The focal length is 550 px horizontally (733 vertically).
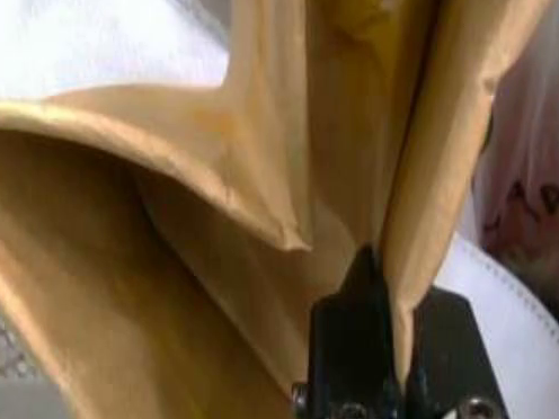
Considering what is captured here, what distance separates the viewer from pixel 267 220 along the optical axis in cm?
11.4

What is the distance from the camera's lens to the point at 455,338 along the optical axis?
106 millimetres

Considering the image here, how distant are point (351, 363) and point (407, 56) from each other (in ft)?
0.168

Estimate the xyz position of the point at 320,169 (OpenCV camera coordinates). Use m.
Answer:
(0.010, -0.007, 0.128)

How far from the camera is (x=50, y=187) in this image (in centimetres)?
11.5

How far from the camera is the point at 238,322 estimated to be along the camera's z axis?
146 millimetres

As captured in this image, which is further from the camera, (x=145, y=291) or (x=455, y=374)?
(x=145, y=291)

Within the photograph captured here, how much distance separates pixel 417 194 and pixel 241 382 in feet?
0.205

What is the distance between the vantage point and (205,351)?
13.3cm

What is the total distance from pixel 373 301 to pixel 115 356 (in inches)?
2.04

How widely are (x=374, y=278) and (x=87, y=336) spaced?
0.191 feet

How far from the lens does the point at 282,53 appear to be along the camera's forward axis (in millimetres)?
104

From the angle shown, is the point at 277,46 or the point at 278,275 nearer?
the point at 277,46

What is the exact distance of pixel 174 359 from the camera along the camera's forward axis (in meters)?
0.123

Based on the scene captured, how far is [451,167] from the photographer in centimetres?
8.9

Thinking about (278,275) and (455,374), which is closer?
(455,374)

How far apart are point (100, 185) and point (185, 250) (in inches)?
0.96

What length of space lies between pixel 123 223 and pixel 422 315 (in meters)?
0.070

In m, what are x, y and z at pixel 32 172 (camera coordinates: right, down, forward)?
(-0.047, -0.005, 0.112)

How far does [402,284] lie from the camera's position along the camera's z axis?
0.098 m

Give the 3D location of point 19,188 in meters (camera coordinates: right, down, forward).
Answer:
(-0.048, -0.003, 0.108)
